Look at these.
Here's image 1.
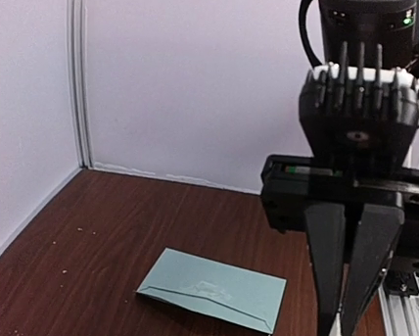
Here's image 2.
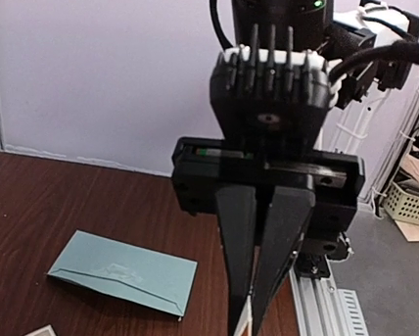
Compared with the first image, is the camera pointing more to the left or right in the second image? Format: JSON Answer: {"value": "right"}
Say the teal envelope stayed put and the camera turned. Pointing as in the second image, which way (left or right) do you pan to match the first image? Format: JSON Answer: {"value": "left"}
